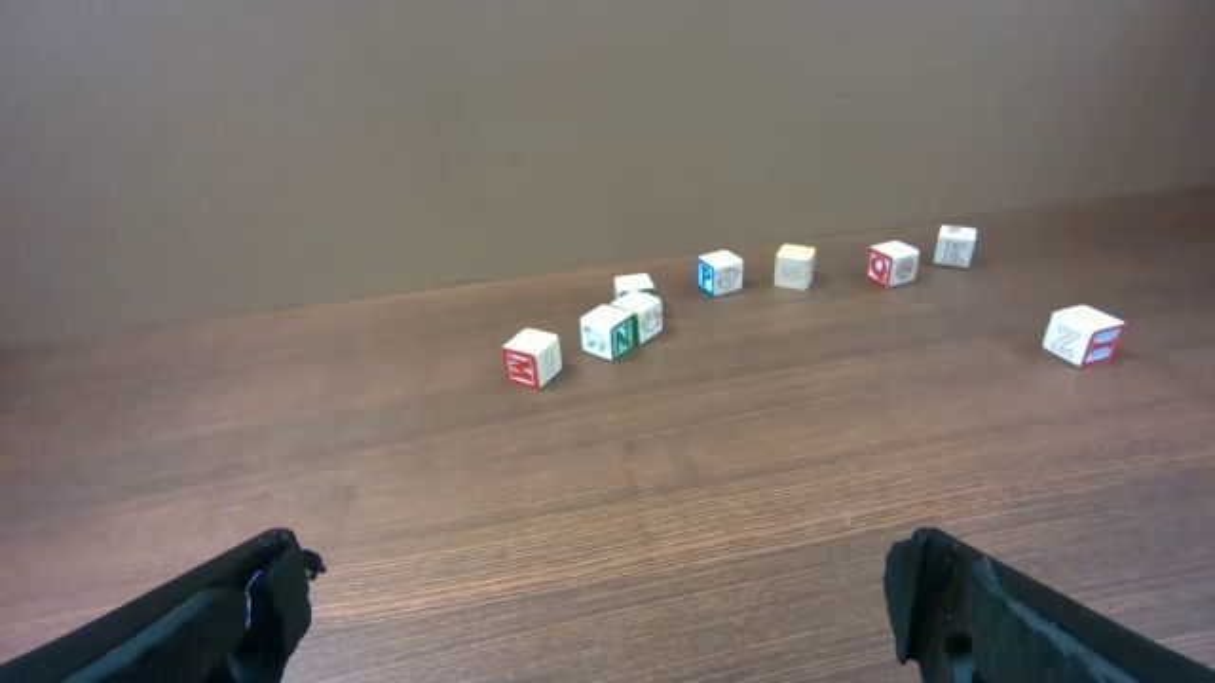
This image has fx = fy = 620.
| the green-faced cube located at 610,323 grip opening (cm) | 4.2 |
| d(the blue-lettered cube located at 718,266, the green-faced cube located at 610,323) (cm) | 13.4 |
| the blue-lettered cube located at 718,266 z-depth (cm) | 54.0 |
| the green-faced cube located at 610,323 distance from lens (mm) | 462 |
